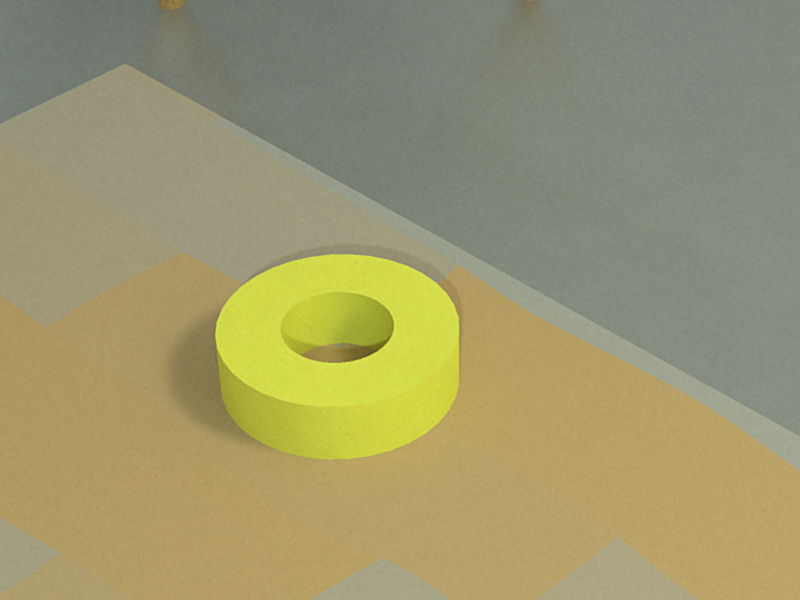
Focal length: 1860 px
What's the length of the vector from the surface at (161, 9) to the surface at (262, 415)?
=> 151.8 centimeters
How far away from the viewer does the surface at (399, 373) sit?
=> 50.7 centimeters
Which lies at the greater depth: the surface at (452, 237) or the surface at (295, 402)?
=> the surface at (452, 237)
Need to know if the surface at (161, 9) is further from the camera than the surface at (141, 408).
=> yes
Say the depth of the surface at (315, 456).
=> 50.8 centimeters
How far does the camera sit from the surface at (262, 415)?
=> 50.7 centimeters
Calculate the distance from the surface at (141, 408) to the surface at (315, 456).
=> 5.5 centimeters
